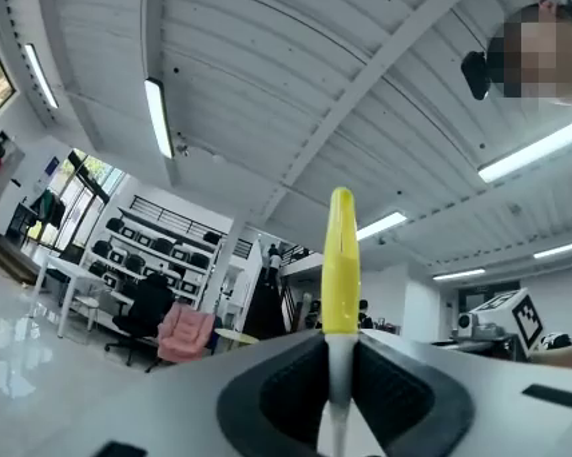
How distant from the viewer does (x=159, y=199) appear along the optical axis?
26.048ft

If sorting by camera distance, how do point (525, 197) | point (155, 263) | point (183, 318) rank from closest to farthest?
point (525, 197) → point (183, 318) → point (155, 263)

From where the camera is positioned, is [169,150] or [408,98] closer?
[408,98]

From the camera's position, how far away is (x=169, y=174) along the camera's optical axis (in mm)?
3418

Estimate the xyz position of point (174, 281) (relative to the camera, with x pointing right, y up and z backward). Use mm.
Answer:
(-1785, -809, -3107)

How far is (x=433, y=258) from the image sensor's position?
12.023 ft

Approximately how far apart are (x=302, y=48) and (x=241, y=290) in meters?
6.937

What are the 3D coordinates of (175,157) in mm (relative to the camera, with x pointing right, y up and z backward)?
(-1815, 1130, -3149)

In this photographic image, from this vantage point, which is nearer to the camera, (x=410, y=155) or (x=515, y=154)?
(x=515, y=154)

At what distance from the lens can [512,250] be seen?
2258mm

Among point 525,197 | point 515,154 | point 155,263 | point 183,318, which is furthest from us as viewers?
point 155,263

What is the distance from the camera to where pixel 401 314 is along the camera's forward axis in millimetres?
3615

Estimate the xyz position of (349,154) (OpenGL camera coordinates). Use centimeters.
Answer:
(67.5, 83.4, -208.4)

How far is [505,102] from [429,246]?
9.883 feet

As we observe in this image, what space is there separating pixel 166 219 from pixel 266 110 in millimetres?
7714

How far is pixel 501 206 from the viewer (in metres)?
1.709

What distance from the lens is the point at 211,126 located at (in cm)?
235.4

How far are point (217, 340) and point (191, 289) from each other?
0.890m

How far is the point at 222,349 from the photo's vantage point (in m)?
2.729

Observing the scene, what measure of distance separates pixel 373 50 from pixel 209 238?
10.953ft

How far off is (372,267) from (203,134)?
4.617 metres

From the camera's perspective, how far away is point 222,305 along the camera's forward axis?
253.89 inches

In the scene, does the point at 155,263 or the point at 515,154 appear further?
the point at 155,263
